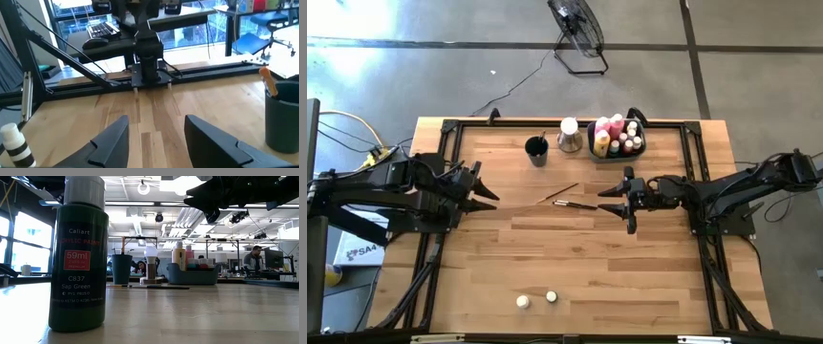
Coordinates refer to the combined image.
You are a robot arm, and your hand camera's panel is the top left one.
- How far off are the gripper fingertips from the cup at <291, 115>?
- The cup at <291, 115> is 295 mm away.
